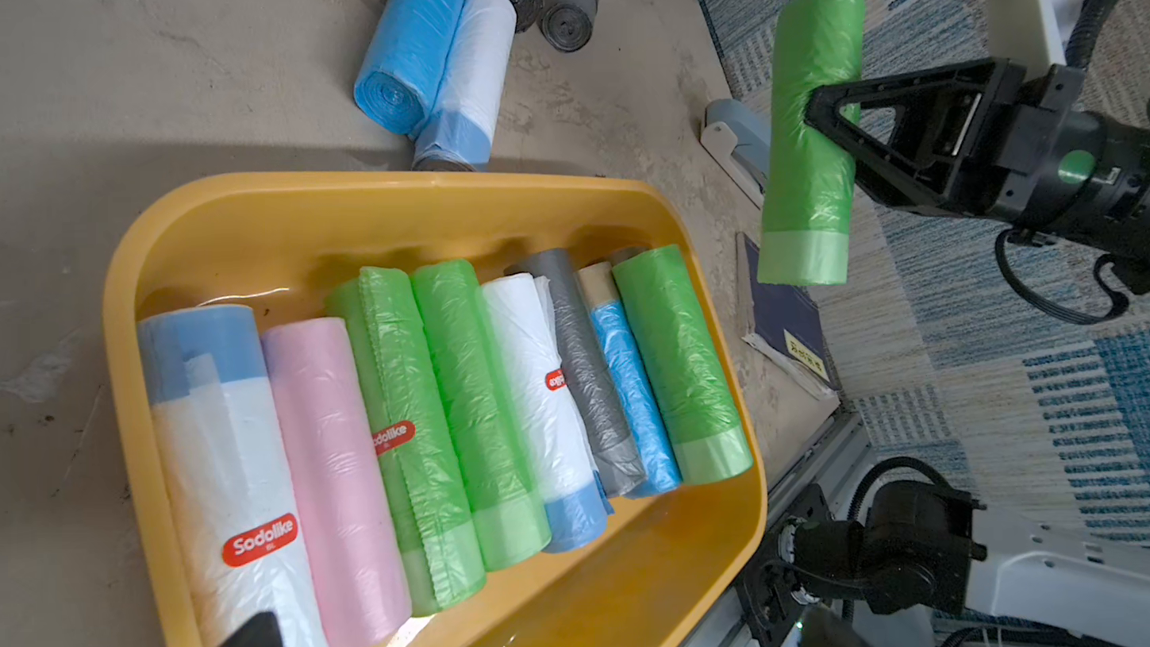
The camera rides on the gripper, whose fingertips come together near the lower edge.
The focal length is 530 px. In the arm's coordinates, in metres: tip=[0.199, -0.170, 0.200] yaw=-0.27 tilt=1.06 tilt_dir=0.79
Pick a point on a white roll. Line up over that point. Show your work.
White roll: pixel (239, 526)
Spot straight below the gripper: (292, 598)
Error right in the picture ≈ -0.023 m
Error up in the picture ≈ 0.022 m
Picture right, in the arm's axes = (cos(yaw), sin(yaw)) = (cos(-0.27), sin(-0.27)) = (0.964, -0.267)
Picture up, in the arm's axes = (-sin(yaw), cos(yaw)) = (0.267, 0.964)
Move = error right × picture right + error up × picture up = -0.023 × (0.964, -0.267) + 0.022 × (0.267, 0.964) = (-0.016, 0.027) m
Target = tip + move = (0.199, -0.170) + (-0.016, 0.027) = (0.183, -0.143) m
Distance to move = √((-0.016)² + 0.027²) = 0.031 m
Lined up to begin with (within 0.02 m)? 0.031 ≥ 0.02, so no
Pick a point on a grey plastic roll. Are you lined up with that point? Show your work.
Grey plastic roll: pixel (614, 450)
Spot straight below the gripper: (292, 598)
Error right in the picture ≈ 0.173 m
Error up in the picture ≈ 0.070 m
Picture right, in the arm's axes = (cos(yaw), sin(yaw)) = (cos(-0.27), sin(-0.27)) = (0.964, -0.267)
Picture up, in the arm's axes = (-sin(yaw), cos(yaw)) = (0.267, 0.964)
Move = error right × picture right + error up × picture up = 0.173 × (0.964, -0.267) + 0.070 × (0.267, 0.964) = (0.185, 0.021) m
Target = tip + move = (0.199, -0.170) + (0.185, 0.021) = (0.384, -0.149) m
Distance to move = √(0.185² + 0.021²) = 0.186 m
Lined up (within 0.02 m)? 0.186 ≥ 0.02, so no
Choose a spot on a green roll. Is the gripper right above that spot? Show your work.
Green roll: pixel (662, 305)
Spot straight below the gripper: (292, 598)
Error right in the picture ≈ 0.192 m
Error up in the picture ≈ 0.156 m
Picture right, in the arm's axes = (cos(yaw), sin(yaw)) = (cos(-0.27), sin(-0.27)) = (0.964, -0.267)
Picture up, in the arm's axes = (-sin(yaw), cos(yaw)) = (0.267, 0.964)
Move = error right × picture right + error up × picture up = 0.192 × (0.964, -0.267) + 0.156 × (0.267, 0.964) = (0.227, 0.099) m
Target = tip + move = (0.199, -0.170) + (0.227, 0.099) = (0.426, -0.071) m
Distance to move = √(0.227² + 0.099²) = 0.248 m
Lined up (within 0.02 m)? 0.248 ≥ 0.02, so no
